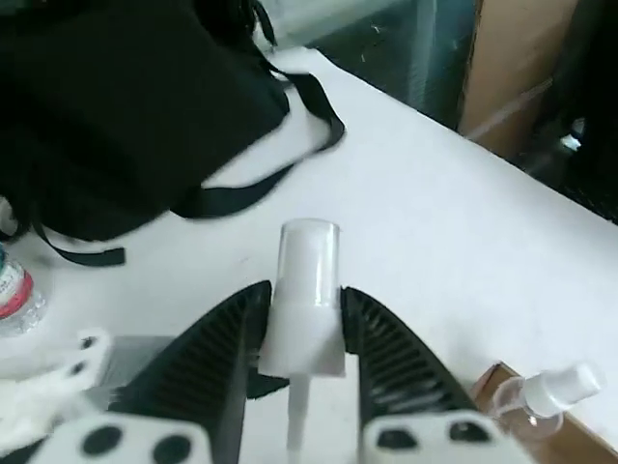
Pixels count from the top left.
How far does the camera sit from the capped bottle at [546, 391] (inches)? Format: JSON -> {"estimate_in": 9.8}
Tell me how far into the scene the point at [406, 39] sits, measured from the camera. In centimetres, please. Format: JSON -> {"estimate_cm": 106.4}
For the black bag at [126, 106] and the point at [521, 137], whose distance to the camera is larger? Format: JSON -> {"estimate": "point at [521, 137]"}
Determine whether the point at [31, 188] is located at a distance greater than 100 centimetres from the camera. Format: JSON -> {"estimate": false}
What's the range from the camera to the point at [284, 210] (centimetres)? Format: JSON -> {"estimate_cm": 52.6}
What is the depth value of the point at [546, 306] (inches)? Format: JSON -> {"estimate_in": 16.6}
